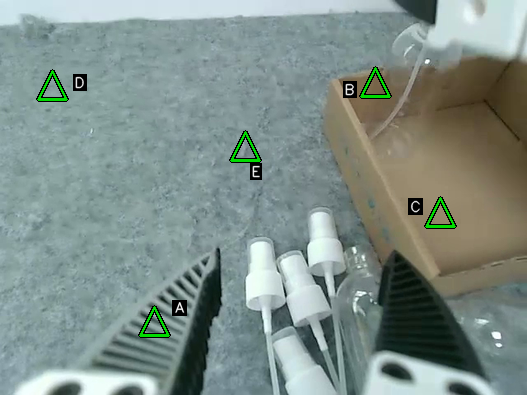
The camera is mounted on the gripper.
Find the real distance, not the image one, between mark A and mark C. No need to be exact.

roughly 27 centimeters

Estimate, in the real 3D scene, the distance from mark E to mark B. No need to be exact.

roughly 13 centimeters

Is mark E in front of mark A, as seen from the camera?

no

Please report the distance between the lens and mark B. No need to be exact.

roughly 31 centimeters

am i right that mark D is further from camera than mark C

yes

